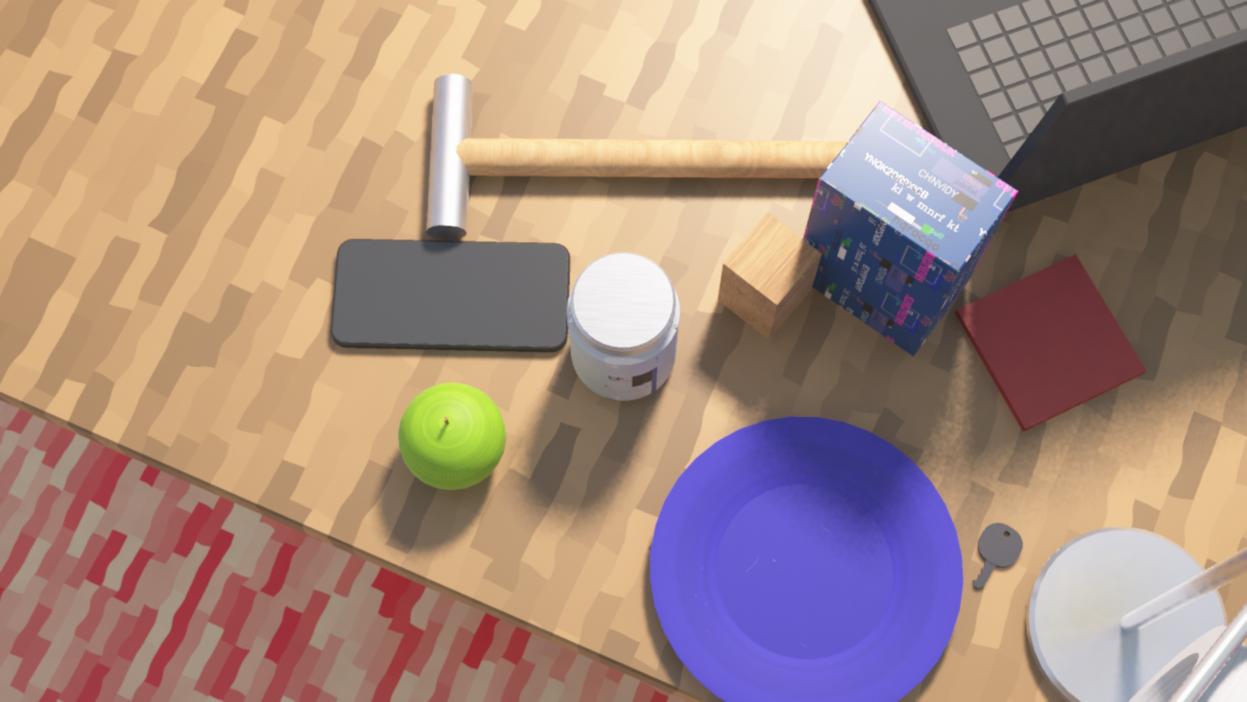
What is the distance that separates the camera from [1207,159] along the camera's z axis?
1.139m

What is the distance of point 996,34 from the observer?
1.155 metres

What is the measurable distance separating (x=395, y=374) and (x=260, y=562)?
935 millimetres

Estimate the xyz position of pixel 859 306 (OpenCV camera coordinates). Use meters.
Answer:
(0.154, -0.029, 1.085)

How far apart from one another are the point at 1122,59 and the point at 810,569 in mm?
419

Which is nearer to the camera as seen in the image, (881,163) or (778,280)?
(881,163)

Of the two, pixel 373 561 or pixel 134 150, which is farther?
pixel 134 150

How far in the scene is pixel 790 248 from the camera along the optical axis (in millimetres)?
1048

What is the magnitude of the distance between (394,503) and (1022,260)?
44.6 centimetres

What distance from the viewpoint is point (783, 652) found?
1.033m

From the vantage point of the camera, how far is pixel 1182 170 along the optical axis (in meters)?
1.137

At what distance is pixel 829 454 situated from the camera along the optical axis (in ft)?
3.492

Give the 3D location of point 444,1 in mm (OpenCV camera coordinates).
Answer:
(-127, -247, 1179)

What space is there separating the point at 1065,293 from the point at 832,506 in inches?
8.41

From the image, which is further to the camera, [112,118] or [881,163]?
[112,118]

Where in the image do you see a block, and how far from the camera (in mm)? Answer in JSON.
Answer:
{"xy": [768, 275], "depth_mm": 1042}

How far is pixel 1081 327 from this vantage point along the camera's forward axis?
109.4cm

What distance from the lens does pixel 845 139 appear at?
1.145 metres

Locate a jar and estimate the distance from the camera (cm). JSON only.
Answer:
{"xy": [623, 325], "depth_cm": 99.5}
